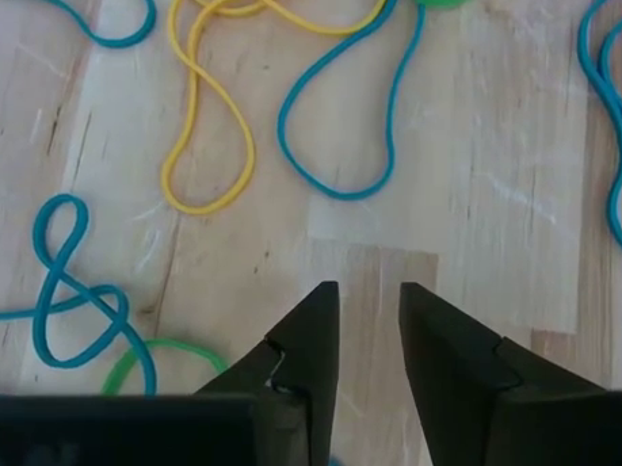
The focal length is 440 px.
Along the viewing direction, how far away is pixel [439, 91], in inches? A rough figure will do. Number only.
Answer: 6
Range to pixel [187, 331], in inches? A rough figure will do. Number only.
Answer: 6
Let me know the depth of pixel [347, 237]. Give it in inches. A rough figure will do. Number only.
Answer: 6
